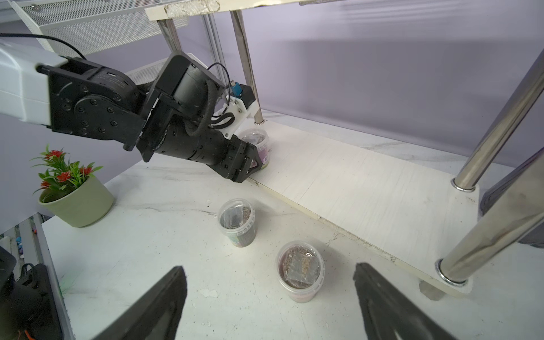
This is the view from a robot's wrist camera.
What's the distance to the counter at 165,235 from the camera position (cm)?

41.5

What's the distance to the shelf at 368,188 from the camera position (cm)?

34.5

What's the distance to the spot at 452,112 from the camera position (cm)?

44.7

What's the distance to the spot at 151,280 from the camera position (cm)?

34.9

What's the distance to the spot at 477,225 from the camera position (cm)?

18.8

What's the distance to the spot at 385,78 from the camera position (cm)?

49.2

